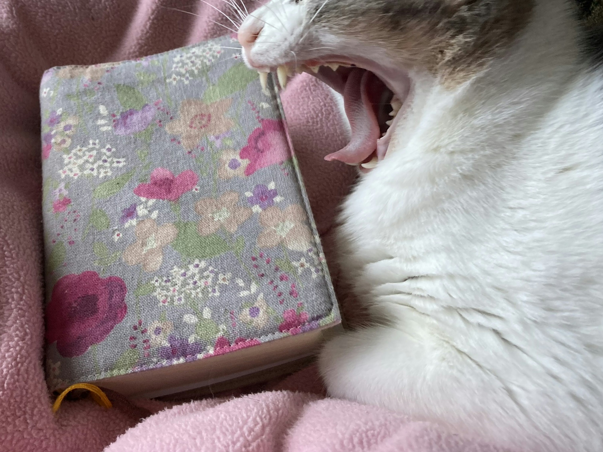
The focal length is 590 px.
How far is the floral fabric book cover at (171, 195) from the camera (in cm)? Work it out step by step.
Edges: (189, 45), (189, 391)
True size ~ 14.7 cm
Size in the image = 391 - 45 = 346 px
Depth = focal length * true size / size in the image = 590 * 14.7 / 346 = 25.1 cm
